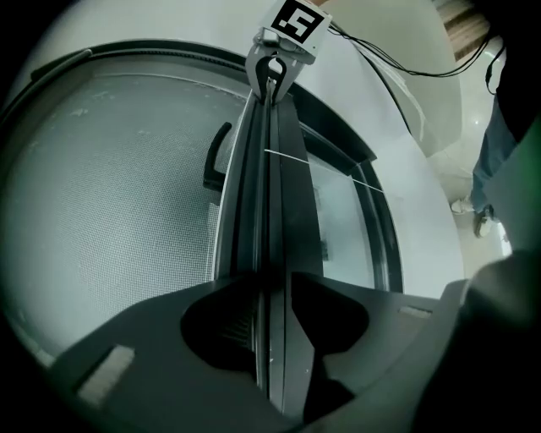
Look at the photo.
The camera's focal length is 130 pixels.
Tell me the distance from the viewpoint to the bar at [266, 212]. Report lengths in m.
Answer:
0.120
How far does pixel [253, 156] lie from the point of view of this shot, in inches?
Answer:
5.3
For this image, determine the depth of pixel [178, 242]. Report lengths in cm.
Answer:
13.0
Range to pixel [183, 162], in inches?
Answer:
5.9
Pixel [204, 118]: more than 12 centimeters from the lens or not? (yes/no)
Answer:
Yes.
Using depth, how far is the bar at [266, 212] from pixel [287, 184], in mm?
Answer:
44
